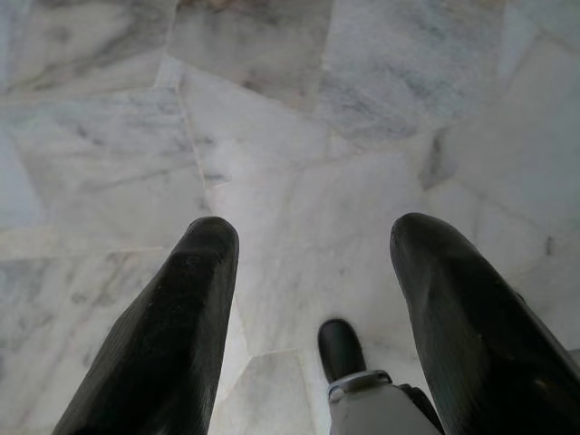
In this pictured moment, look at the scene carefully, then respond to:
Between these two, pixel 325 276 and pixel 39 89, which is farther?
pixel 39 89

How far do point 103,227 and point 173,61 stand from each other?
35.0 cm

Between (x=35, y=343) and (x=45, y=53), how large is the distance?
1.984 ft

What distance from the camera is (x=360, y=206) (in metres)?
0.661

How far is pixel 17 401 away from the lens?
0.671 m

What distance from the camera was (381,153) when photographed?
66.9cm

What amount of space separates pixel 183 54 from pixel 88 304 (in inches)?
20.13

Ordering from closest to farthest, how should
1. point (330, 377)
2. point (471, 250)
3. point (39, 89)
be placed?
1. point (471, 250)
2. point (330, 377)
3. point (39, 89)

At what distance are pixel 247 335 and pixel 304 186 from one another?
28.6 cm

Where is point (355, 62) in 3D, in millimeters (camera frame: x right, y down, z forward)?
(118, -293, 691)

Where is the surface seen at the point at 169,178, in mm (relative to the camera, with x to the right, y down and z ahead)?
(-233, -75, 697)

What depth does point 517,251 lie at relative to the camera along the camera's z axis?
2.081 feet

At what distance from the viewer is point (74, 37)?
784 millimetres

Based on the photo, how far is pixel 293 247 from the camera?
2.172ft

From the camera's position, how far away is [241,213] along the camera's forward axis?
677 mm

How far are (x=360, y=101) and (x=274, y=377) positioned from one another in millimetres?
520

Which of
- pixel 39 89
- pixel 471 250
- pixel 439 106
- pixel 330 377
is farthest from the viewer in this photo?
pixel 39 89

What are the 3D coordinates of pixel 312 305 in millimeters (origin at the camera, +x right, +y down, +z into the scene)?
(34, 155, 646)

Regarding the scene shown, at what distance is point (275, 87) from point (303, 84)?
52mm

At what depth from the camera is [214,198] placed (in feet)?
2.245

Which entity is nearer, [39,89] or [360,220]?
[360,220]

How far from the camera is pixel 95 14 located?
2.566ft

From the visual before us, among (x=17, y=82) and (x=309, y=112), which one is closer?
(x=309, y=112)
